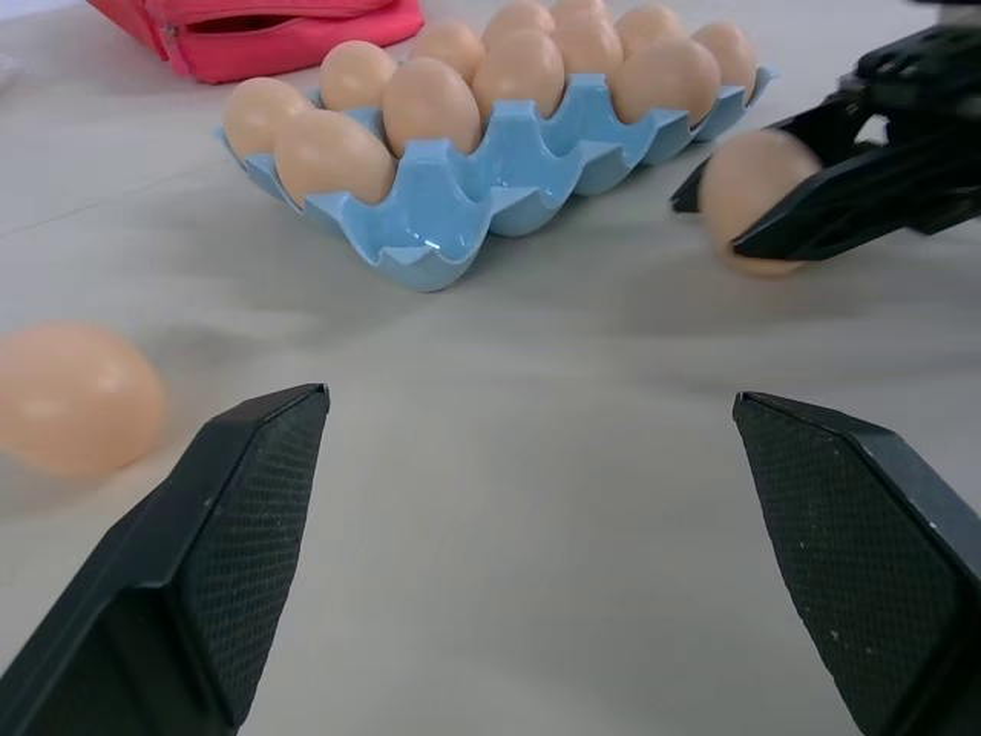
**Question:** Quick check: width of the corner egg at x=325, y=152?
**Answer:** Somewhere near 4.3 cm.

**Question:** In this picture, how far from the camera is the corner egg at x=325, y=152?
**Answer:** Estimated at 22.0 cm.

